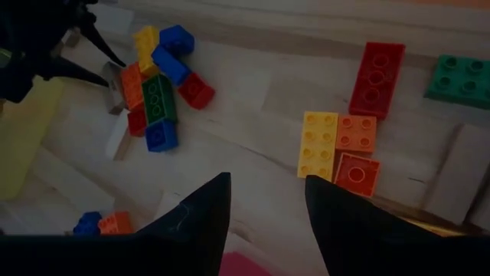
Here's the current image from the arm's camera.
<question>If a printed copy of the photo were rotated by 180 degrees twice, where would the pale wooden block at (119, 139) be, left or right?
[1] left
[2] right</question>
<answer>1</answer>
<question>Would nudging the camera rightward bring the pale wooden block at (119, 139) closer to the middle of the view?
[1] yes
[2] no</question>
<answer>2</answer>
<question>Starting a slow downward pan at the top of the picture, which would a viewer see before the other: the green plate brick at (460, 84) or the pale wooden block at (119, 139)?
[1] the green plate brick
[2] the pale wooden block</question>
<answer>1</answer>
